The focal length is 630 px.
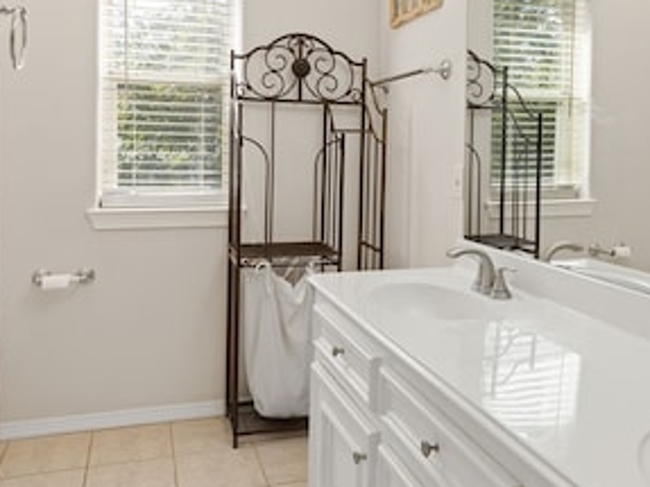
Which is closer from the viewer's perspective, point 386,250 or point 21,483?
point 21,483

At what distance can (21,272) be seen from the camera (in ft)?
8.87

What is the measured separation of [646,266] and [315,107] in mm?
1798

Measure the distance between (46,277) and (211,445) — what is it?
0.97m

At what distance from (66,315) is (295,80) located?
1420mm

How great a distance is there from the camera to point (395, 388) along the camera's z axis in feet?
4.58

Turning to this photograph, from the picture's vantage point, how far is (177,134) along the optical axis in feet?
9.29

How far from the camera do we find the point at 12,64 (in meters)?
2.51

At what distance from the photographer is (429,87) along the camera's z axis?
2.43m

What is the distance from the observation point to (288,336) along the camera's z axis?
110 inches

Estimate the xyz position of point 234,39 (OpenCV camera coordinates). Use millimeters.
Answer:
(-408, -932, 2803)

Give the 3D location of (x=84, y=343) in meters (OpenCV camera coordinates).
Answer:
(-1.02, 0.41, 2.83)

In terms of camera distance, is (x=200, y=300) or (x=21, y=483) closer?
(x=21, y=483)

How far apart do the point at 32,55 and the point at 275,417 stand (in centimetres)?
184

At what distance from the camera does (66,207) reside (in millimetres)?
2711

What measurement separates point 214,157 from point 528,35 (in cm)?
159

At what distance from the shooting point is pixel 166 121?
2803mm

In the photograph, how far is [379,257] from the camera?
2939mm

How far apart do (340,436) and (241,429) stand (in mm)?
1186

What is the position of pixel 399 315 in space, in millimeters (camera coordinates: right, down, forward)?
(192, 175, 1616)
